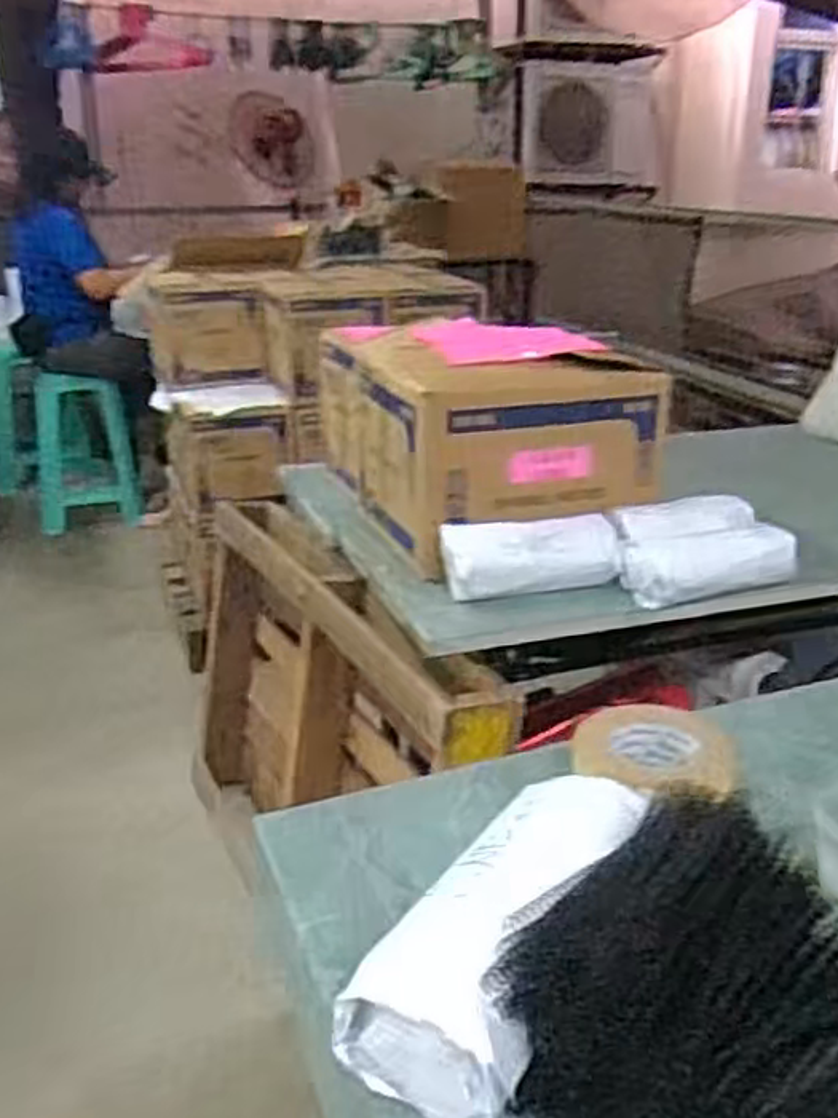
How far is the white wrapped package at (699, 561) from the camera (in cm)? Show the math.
Edges: (620, 580), (797, 552)
Actual span: about 26.2 cm
Span in pixels = sqrt((797 - 620)^2 + (580 - 552)^2) = 179 px
Focal length: about 1040 px
Depth = focal length * actual span / span in pixels = 1040 * 26.2 / 179 = 152.2 cm
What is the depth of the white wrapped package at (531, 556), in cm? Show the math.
Edges: (443, 564), (620, 551)
Actual span: about 26.0 cm
Span in pixels = sqrt((620 - 443)^2 + (564 - 551)^2) = 177 px
Depth = focal length * actual span / span in pixels = 1040 * 26.0 / 177 = 152.8 cm
